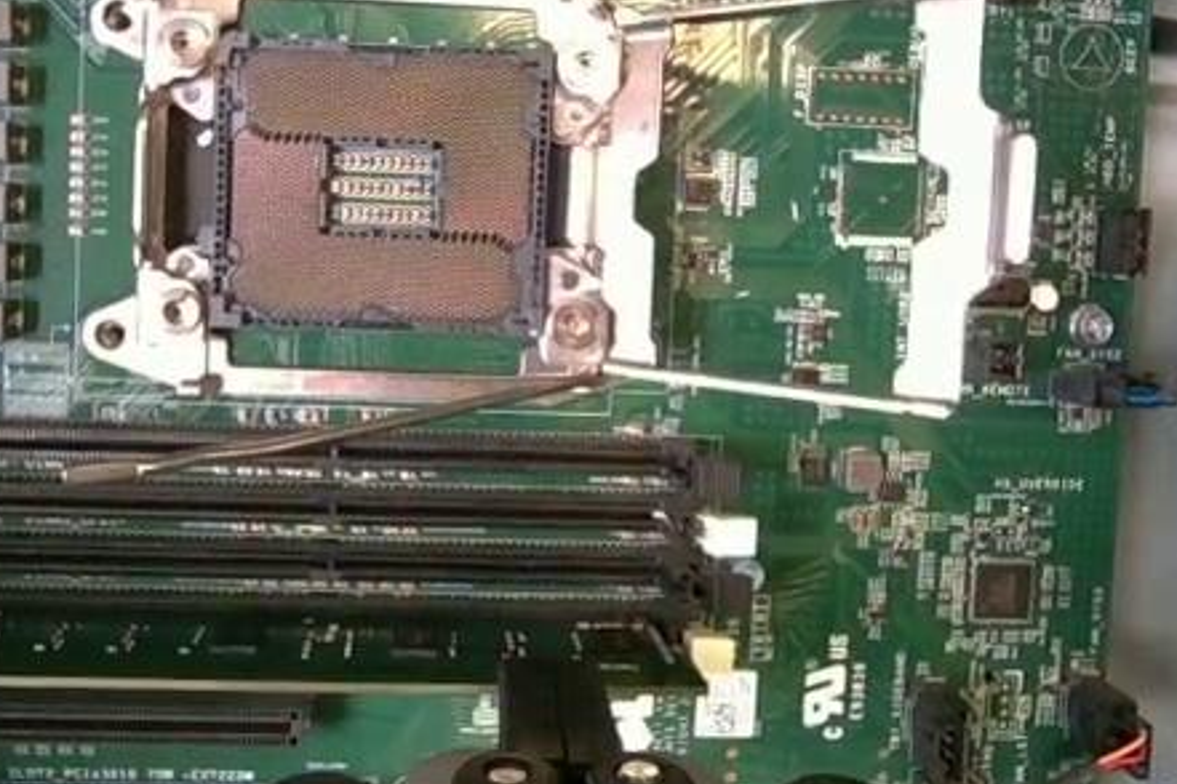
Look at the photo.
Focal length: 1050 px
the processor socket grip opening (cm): 5.8
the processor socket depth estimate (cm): 18.9
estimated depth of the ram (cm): 17.6
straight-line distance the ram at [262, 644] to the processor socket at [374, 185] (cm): 8.1
